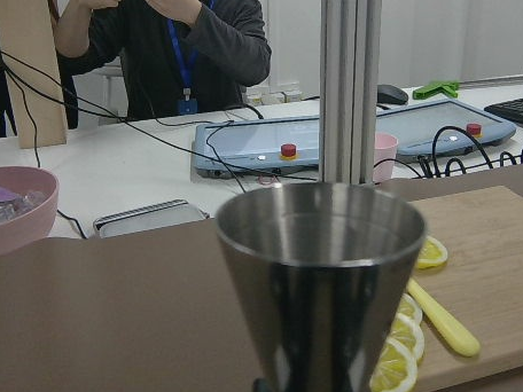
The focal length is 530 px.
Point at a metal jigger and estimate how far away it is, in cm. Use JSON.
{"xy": [352, 271], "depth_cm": 11.9}
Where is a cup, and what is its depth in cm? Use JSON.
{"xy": [384, 142], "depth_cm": 92.3}
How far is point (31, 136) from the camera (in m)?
1.114
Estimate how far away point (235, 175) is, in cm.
97.2
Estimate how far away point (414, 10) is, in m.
2.806
